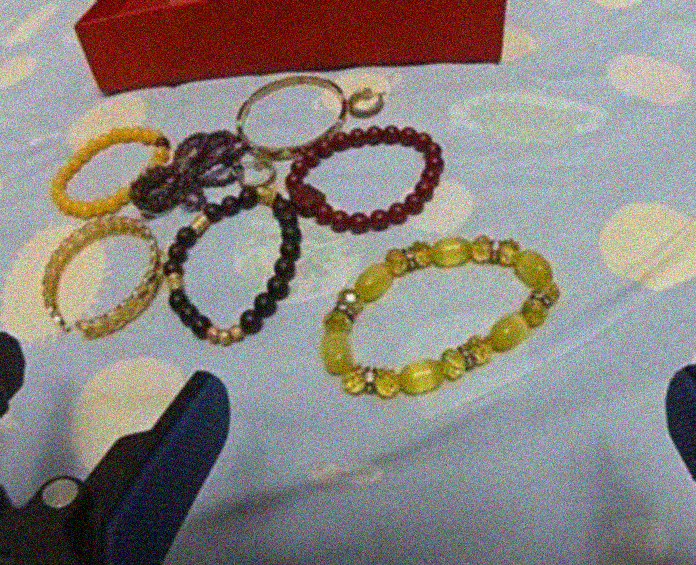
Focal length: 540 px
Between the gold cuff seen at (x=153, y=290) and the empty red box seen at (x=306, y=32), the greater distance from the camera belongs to the empty red box.
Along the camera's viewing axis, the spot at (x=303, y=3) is 25 cm out.
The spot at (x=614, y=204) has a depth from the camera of 20 cm.
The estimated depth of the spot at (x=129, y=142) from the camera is 27 cm.
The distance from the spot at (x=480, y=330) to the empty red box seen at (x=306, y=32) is 18 cm.
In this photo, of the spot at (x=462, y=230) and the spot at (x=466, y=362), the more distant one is the spot at (x=462, y=230).
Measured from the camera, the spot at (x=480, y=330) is 18 cm away.
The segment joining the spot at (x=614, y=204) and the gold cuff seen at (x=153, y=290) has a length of 19 cm.
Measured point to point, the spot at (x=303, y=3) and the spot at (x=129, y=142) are 12 cm apart.
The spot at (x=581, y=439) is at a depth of 15 cm.
